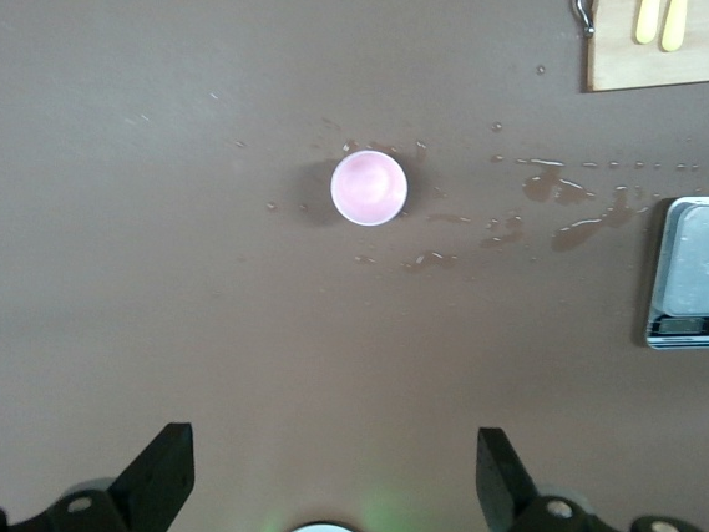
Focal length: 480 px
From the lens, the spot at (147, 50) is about 53.2 centimetres away.
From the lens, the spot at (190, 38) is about 53.0 centimetres away.
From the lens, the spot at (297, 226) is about 59.1 centimetres away.
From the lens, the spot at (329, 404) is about 65.9 centimetres away.
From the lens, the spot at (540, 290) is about 62.5 centimetres away.
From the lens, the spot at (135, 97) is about 54.4 centimetres away.
